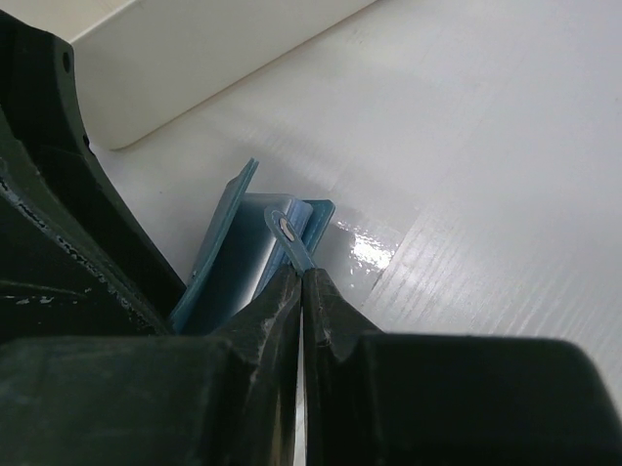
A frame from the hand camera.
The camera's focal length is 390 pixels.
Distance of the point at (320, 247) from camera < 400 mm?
yes
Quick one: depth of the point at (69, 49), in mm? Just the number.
154
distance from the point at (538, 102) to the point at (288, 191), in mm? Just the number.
139
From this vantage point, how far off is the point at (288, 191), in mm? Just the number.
220
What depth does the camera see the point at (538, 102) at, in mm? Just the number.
195
